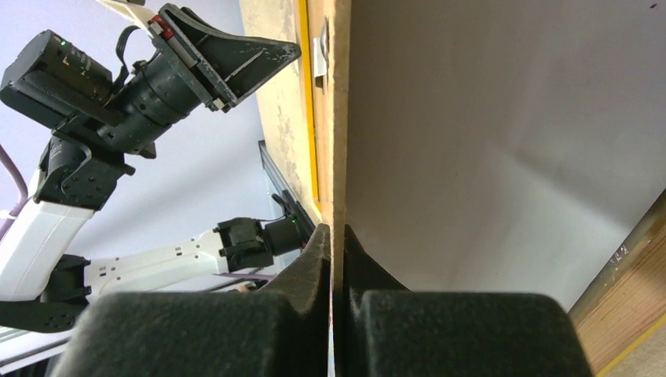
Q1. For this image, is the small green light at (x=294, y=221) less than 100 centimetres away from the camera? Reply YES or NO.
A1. YES

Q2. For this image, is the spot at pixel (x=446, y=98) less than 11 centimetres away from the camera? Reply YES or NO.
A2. NO

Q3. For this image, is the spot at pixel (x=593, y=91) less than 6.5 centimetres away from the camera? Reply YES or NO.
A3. NO

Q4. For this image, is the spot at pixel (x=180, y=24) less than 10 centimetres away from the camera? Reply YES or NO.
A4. NO

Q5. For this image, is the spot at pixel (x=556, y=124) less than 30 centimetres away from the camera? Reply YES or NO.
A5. YES

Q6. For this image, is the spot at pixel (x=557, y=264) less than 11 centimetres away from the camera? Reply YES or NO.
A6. NO

